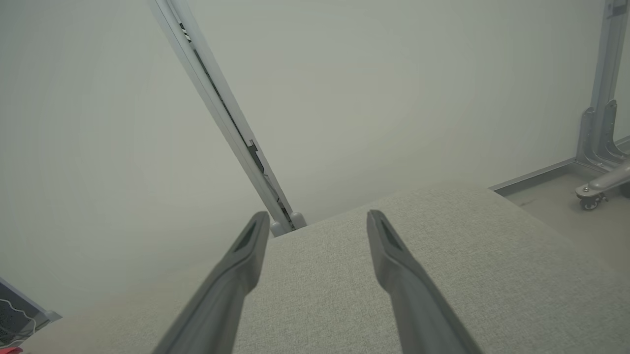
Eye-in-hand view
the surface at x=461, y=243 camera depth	30.8cm
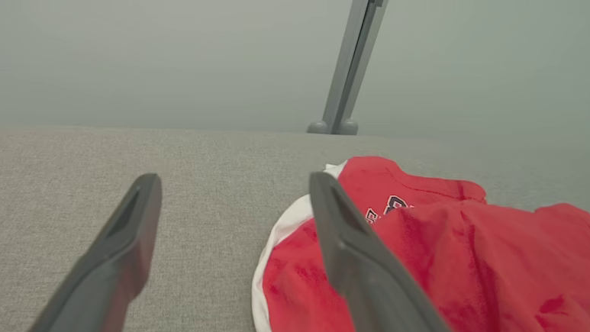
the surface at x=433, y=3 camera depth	70.5cm
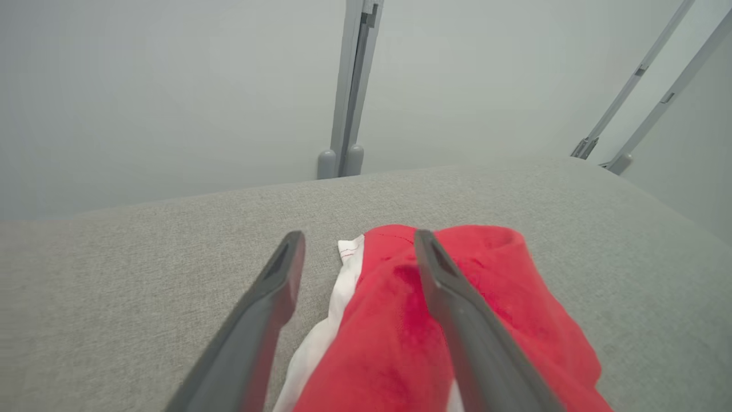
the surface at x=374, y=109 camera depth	59.7cm
